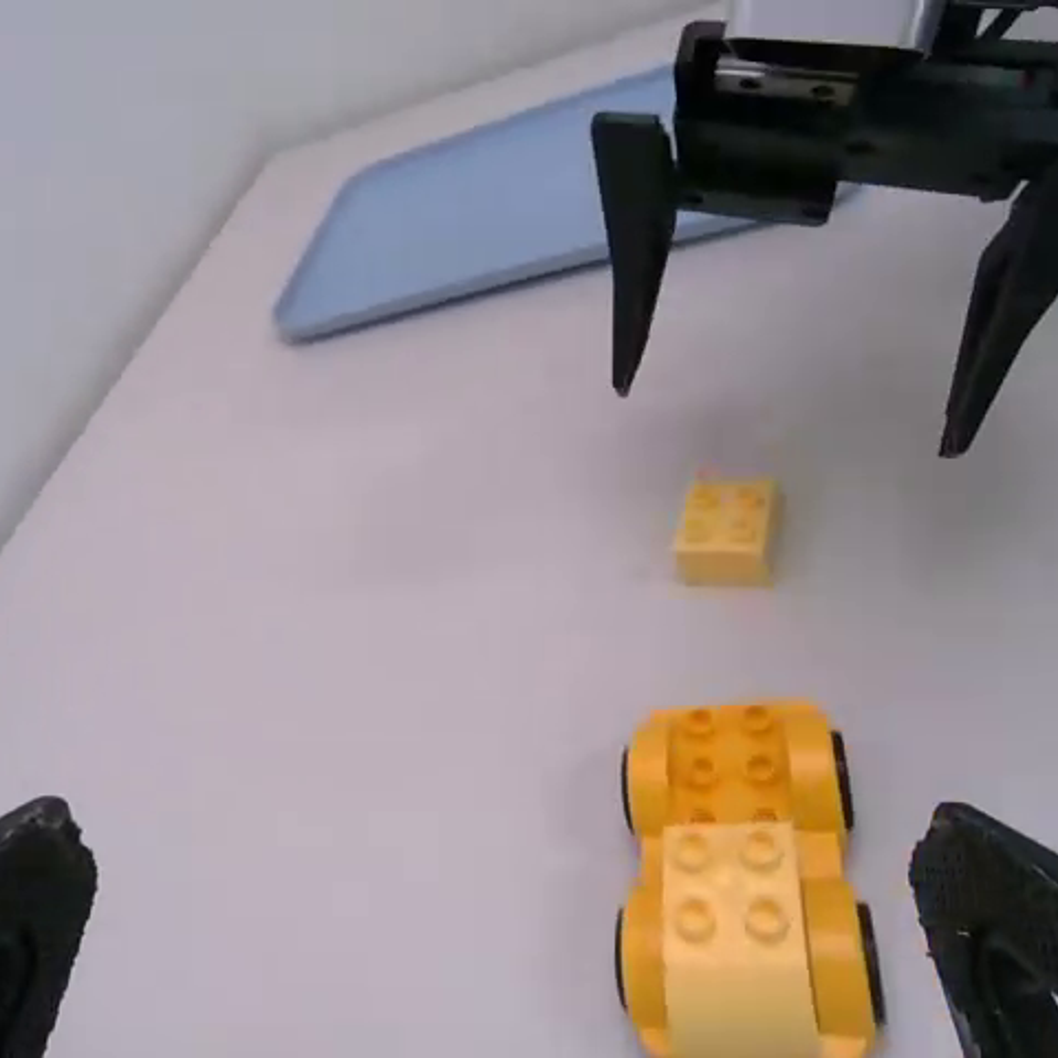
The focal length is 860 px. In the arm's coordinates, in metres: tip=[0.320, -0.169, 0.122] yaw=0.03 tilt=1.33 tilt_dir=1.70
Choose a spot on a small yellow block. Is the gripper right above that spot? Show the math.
Small yellow block: pixel (726, 530)
Where the gripper would land: below the picture
Error right in the picture ≈ 0.034 m
Error up in the picture ≈ 0.183 m
Picture right, in the arm's axes = (cos(yaw), sin(yaw)) = (cos(0.03), sin(0.03)) = (1.000, 0.030)
Picture up, in the arm's axes = (-sin(yaw), cos(yaw)) = (-0.030, 1.000)
Move = error right × picture right + error up × picture up = 0.034 × (1.000, 0.030) + 0.183 × (-0.030, 1.000) = (0.029, 0.184) m
New position = tip + move = (0.320, -0.169) + (0.029, 0.184) = (0.349, 0.015) m
Distance to move = √(0.029² + 0.184²) = 0.186 m
Lined up (within 0.02 m)? 0.186 ≥ 0.02, so no
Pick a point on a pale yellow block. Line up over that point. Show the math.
Pale yellow block: pixel (735, 935)
Where the gripper would land: below the picture
Error right in the picture ≈ 0.008 m
Error up in the picture ≈ 0.038 m
Picture right, in the arm's axes = (cos(yaw), sin(yaw)) = (cos(0.03), sin(0.03)) = (1.000, 0.030)
Picture up, in the arm's axes = (-sin(yaw), cos(yaw)) = (-0.030, 1.000)
Move = error right × picture right + error up × picture up = 0.008 × (1.000, 0.030) + 0.038 × (-0.030, 1.000) = (0.007, 0.038) m
New position = tip + move = (0.320, -0.169) + (0.007, 0.038) = (0.327, -0.131) m
Distance to move = √(0.007² + 0.038²) = 0.039 m
Lined up to begin with (within 0.02 m)? 0.039 ≥ 0.02, so no
